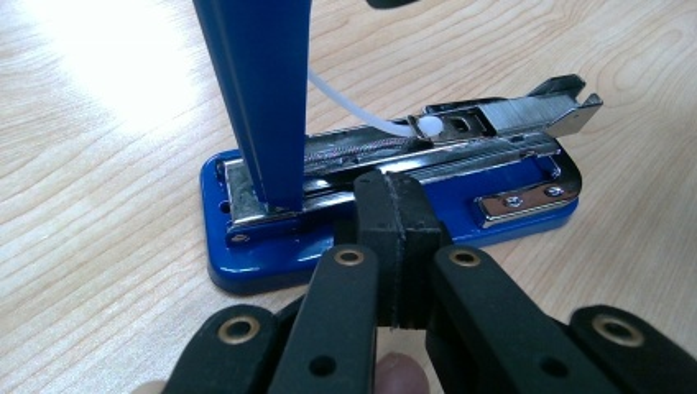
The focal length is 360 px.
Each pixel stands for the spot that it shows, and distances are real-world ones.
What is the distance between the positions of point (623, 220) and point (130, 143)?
19.4 centimetres

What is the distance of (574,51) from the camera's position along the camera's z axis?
20.8 centimetres

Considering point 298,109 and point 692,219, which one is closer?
point 298,109

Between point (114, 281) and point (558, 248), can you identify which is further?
point (558, 248)

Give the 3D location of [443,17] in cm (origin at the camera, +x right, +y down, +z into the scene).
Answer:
(5.6, -10.8, 21.2)

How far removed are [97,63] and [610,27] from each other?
0.295m

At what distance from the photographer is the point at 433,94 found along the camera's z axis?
171mm

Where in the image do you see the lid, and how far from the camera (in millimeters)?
[265,99], 67 millimeters

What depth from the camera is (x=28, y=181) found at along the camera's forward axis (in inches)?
4.74

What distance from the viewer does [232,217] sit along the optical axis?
0.101 meters

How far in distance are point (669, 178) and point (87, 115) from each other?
247 millimetres

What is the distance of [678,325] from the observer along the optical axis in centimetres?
11.8

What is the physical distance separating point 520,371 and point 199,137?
0.135 meters

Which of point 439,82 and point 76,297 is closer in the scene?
point 76,297

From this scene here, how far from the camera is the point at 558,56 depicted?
0.665 feet

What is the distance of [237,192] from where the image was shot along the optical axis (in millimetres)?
105

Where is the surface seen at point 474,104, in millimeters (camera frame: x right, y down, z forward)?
(41, -30, 115)

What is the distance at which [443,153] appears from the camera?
110 mm
